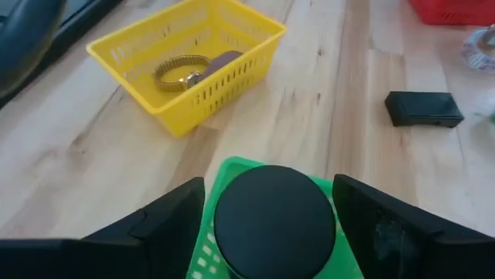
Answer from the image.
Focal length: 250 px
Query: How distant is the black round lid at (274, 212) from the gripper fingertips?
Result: 2 centimeters
